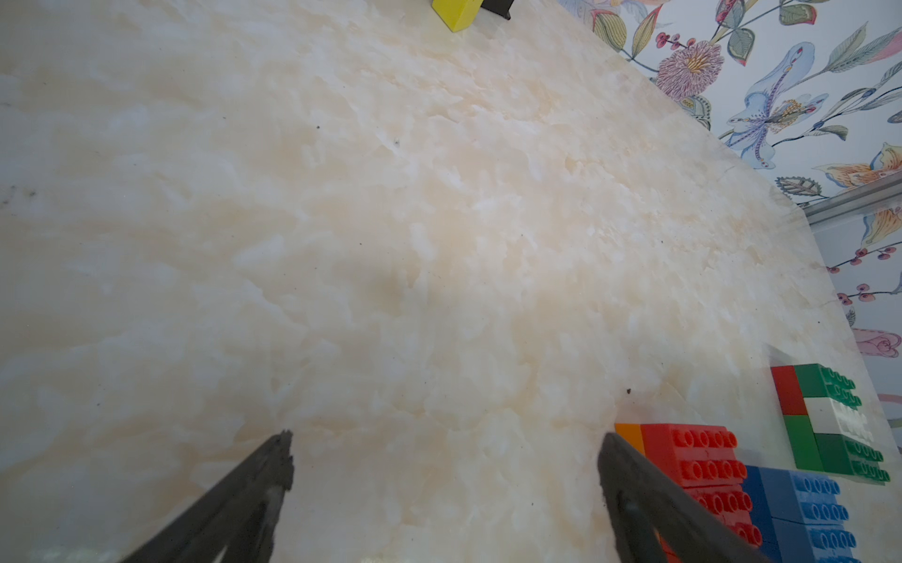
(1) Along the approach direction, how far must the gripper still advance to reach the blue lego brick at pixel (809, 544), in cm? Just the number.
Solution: 5
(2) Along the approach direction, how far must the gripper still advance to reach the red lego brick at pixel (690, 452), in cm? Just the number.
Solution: 6
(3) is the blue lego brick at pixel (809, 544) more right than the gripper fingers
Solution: yes
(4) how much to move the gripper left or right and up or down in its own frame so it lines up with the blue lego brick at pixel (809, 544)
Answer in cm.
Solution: right by 25, down by 16
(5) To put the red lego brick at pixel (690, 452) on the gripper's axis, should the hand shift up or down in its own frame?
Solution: down
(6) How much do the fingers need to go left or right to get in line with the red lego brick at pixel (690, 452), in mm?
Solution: right by 151
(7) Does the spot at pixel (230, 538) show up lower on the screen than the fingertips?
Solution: yes
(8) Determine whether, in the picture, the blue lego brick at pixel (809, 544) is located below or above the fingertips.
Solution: below
